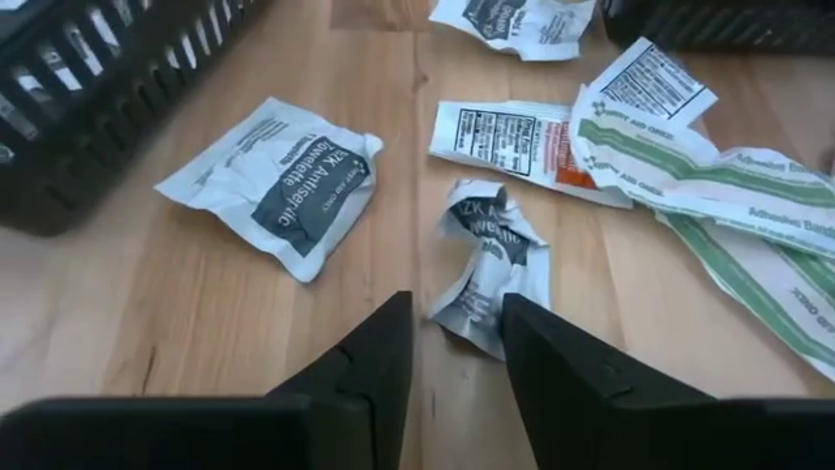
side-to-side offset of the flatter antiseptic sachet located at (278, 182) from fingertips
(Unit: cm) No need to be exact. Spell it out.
Five centimetres to the left
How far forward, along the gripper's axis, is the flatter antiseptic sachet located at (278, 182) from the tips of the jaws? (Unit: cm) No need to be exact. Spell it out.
Two centimetres
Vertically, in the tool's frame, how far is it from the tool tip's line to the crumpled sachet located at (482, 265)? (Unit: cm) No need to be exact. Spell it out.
One centimetre up
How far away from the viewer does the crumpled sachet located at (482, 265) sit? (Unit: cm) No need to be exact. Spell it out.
Eleven centimetres
